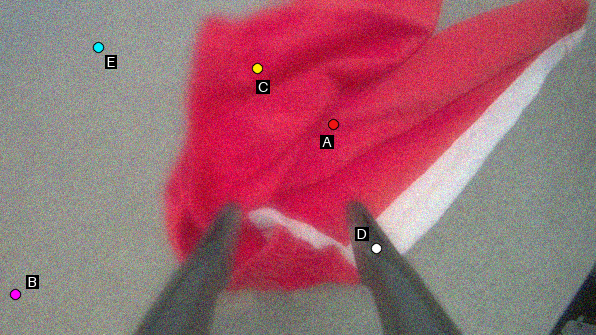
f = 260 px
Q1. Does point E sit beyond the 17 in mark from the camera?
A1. no

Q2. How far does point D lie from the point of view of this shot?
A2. 3.0 in

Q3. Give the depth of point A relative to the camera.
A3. 6.6 in

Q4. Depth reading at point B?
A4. 6.2 in

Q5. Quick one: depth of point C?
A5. 6.0 in

